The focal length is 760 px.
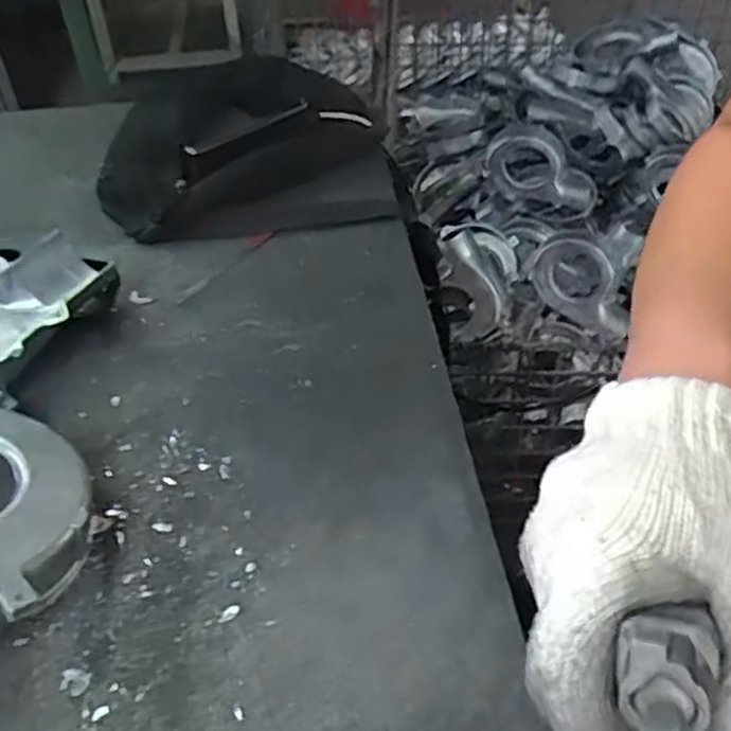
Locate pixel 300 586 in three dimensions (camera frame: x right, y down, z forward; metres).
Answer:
(-0.034, 0.116, 0.401)

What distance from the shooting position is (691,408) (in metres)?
0.266

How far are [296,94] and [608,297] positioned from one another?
26.45 inches

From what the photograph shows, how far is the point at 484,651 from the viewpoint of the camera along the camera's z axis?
1.210 feet

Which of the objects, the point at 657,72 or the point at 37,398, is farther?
the point at 657,72

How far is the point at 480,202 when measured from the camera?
1.381 m

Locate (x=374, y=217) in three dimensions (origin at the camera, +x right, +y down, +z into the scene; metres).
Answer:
(0.008, -0.126, 0.651)

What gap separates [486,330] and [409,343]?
2.033 feet

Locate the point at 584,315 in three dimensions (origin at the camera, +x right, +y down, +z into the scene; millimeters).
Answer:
(349, -80, 1216)

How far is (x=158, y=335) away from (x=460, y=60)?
5.164ft

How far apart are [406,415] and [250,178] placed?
287mm

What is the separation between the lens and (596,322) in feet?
3.996

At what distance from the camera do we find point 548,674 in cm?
22.8

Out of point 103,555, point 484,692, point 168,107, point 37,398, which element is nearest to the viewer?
point 484,692

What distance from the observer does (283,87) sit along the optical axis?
763mm

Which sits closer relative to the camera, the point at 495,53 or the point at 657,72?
the point at 657,72

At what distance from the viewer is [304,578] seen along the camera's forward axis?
0.405 m

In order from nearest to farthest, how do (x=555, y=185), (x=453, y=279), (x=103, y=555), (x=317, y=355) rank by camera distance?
(x=103, y=555), (x=317, y=355), (x=453, y=279), (x=555, y=185)

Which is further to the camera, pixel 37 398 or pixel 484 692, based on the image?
pixel 37 398

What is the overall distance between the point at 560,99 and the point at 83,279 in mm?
1070

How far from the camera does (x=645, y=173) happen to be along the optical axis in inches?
52.75

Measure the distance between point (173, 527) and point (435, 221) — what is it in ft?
3.290

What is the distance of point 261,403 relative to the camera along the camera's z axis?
501 mm
